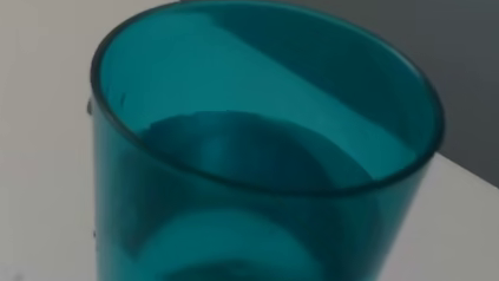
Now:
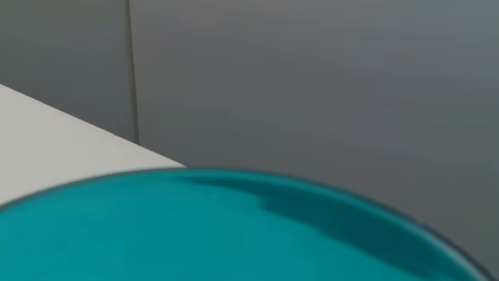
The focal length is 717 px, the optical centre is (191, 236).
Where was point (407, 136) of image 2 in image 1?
[404, 24]
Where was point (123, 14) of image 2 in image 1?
out of view
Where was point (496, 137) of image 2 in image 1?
[476, 34]
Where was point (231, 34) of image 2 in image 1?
out of view
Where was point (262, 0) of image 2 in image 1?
out of view
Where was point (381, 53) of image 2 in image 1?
out of view
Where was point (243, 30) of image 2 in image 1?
out of view
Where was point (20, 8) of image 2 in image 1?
out of view
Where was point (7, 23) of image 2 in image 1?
out of view
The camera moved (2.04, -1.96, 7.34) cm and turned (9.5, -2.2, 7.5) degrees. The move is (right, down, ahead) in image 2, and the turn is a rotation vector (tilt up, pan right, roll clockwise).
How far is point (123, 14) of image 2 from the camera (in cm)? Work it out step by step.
In image 1: out of view, so can't triangulate
Depth: about 42.6 cm
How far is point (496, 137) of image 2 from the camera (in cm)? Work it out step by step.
In image 1: (476, 34)
Lens distortion: small
Without the rotation = (476, 34) rotated by (-9.5, 2.2, -7.5) degrees = (477, 119)
Shift in x = 477 - 496 = -19 px
Pixels from centre = 477 - 191 = 286 px
Depth = (focal length * move right - pixels from centre * move ahead) / shift = (717 * 2.04 - 286 * 7.34) / (-19) = (1462.68 - 2099.24) / (-19) = -636.56 / (-19) = 33.5 cm
